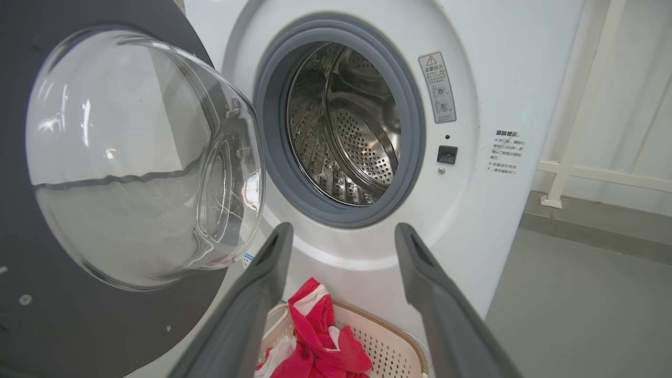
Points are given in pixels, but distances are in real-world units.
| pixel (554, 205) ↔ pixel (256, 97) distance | 1.16 m |
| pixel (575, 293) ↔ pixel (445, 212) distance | 0.68 m |
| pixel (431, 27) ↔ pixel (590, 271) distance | 0.96 m |
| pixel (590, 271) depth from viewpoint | 0.79 m |
